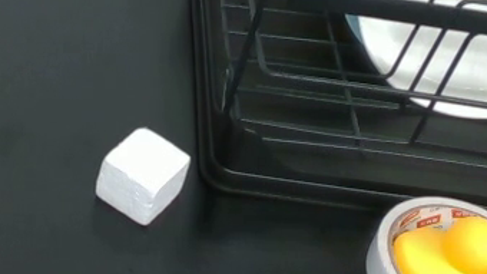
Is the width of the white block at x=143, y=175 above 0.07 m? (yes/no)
no
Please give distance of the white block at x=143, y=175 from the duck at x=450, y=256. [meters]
about 0.162 m
